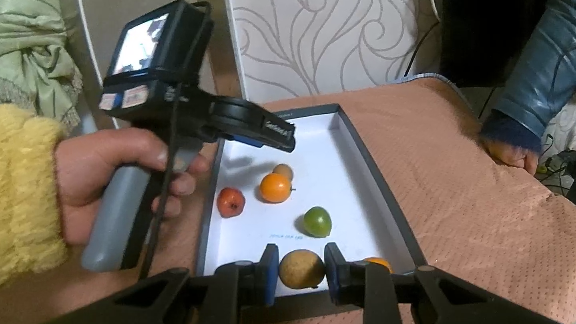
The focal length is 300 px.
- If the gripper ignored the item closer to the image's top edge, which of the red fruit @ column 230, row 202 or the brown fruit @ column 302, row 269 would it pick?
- The brown fruit.
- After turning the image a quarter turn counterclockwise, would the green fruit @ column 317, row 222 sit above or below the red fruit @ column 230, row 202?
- Above.
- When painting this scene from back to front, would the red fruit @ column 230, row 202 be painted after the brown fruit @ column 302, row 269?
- No.
